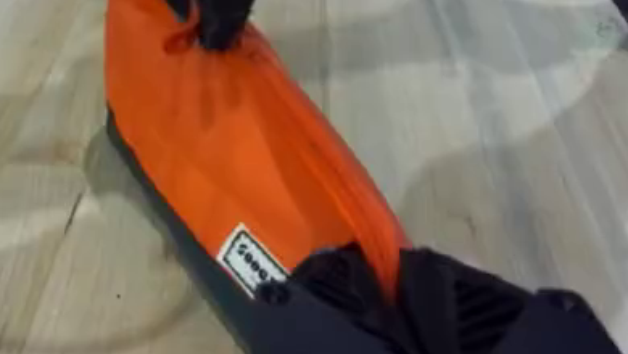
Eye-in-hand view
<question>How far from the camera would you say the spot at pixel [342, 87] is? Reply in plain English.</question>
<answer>In this image, the depth of the spot at pixel [342, 87] is roughly 39.9 centimeters.</answer>
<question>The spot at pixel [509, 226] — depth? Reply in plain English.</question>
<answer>Relative to the camera, the spot at pixel [509, 226] sits at a depth of 33.2 centimeters.</answer>
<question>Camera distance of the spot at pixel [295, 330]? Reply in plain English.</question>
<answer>The depth of the spot at pixel [295, 330] is 14.6 centimeters.</answer>
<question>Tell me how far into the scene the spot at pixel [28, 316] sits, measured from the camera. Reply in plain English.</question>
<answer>The spot at pixel [28, 316] appears at a camera distance of 24.6 centimeters.</answer>
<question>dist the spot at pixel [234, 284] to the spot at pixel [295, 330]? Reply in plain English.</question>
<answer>The spot at pixel [295, 330] lies at a distance from the spot at pixel [234, 284] of about 10.9 centimeters.</answer>
